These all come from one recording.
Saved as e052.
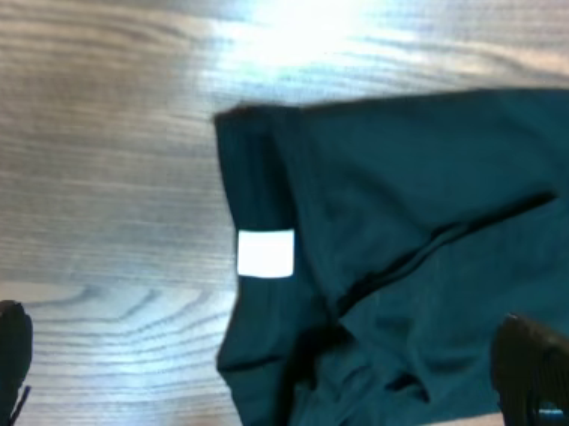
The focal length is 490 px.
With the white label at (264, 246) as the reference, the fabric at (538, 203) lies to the right in the picture.
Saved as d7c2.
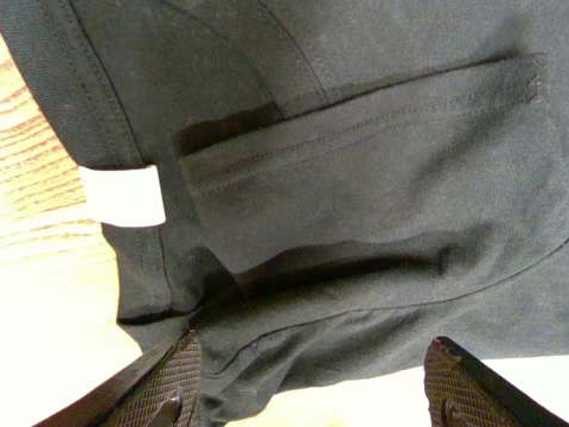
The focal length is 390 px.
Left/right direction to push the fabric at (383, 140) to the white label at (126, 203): left.
